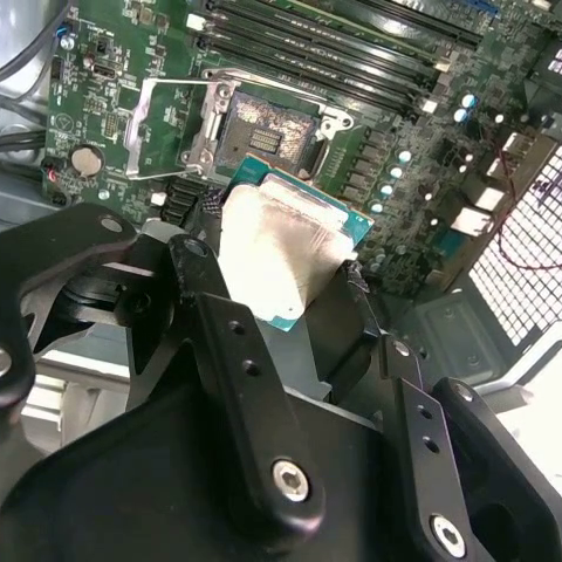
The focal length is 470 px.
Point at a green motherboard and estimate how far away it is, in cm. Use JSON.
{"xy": [415, 82], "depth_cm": 28.6}
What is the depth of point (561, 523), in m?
0.080
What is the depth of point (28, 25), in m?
0.287
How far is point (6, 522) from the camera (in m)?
0.052
